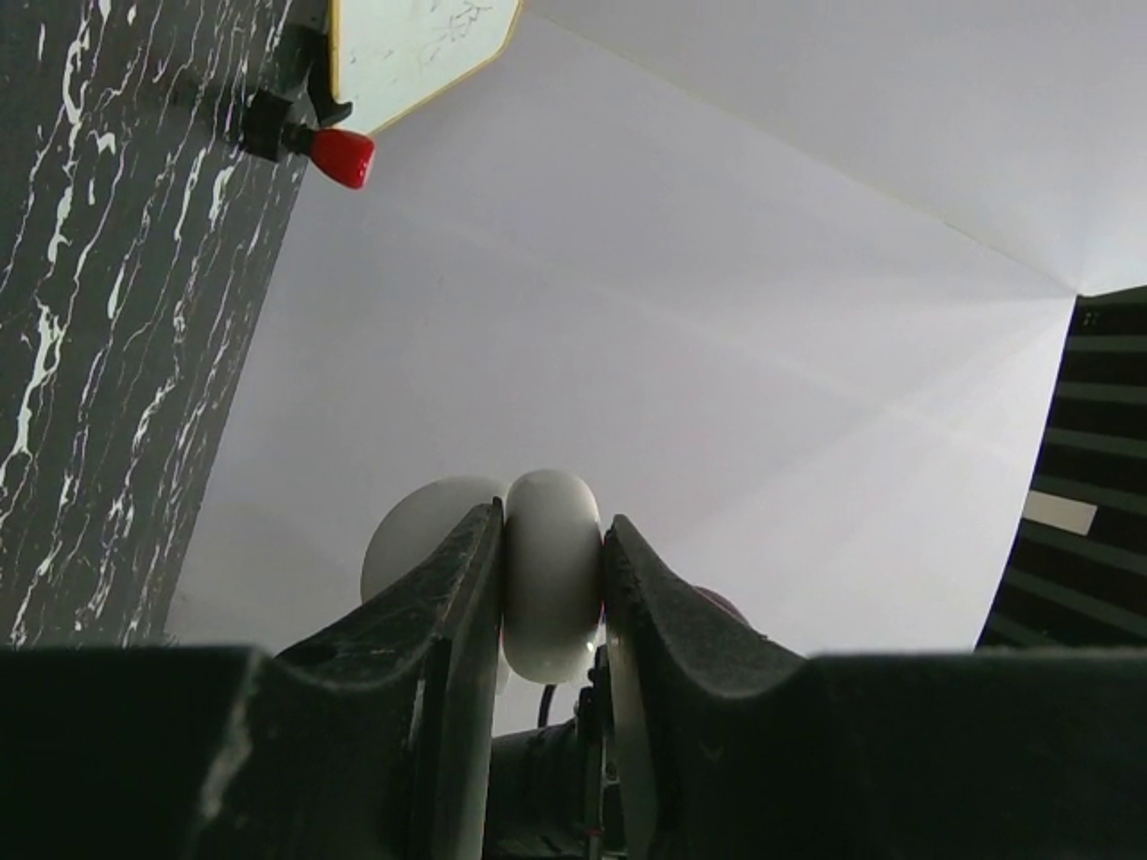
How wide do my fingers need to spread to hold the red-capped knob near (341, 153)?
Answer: Roughly 4.2 centimeters.
